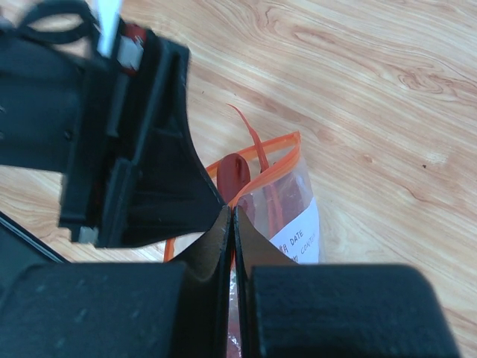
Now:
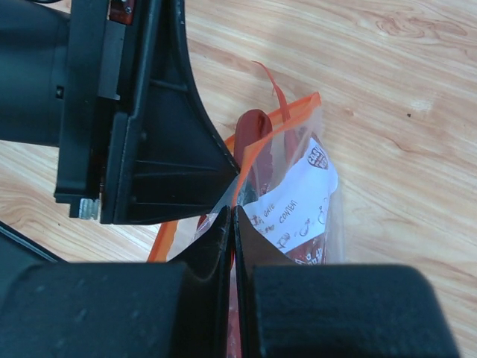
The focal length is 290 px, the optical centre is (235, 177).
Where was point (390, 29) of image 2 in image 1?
[410, 83]
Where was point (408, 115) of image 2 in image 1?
[424, 166]
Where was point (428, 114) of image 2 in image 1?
[442, 167]
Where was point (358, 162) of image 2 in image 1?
[373, 206]
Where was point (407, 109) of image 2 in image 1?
[423, 160]
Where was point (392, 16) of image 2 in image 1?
[413, 71]
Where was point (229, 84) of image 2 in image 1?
[256, 123]
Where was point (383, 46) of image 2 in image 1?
[403, 99]
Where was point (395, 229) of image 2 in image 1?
hidden
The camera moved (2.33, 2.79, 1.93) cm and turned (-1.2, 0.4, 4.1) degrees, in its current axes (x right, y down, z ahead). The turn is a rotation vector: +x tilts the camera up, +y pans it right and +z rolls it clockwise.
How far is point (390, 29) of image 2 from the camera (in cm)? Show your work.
Match in image 1: (410, 83)
Lens distortion: small
Corrected for the turn = (410, 83) rotated by (1.2, -0.4, -4.1) degrees = (401, 64)
Parallax in y = 64 - 29 = 35 px
Pixels from centre = 64 - 177 = -113 px
Depth = (focal length * move down - pixels from centre * move ahead) / parallax = (290 * 2.79 - (-113) * 1.93) / 35 = (809.1 - (-218.09)) / 35 = 1027.19 / 35 = 29.3 cm
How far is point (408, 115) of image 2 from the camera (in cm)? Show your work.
Match in image 1: (424, 166)
Lens distortion: small
Corrected for the turn = (424, 166) rotated by (1.2, -0.4, -4.1) degrees = (420, 147)
Parallax in y = 147 - 115 = 32 px
Pixels from centre = 147 - 177 = -30 px
Depth = (focal length * move down - pixels from centre * move ahead) / parallax = (290 * 2.79 - (-30) * 1.93) / 32 = (809.1 - (-57.9)) / 32 = 867 / 32 = 27.1 cm
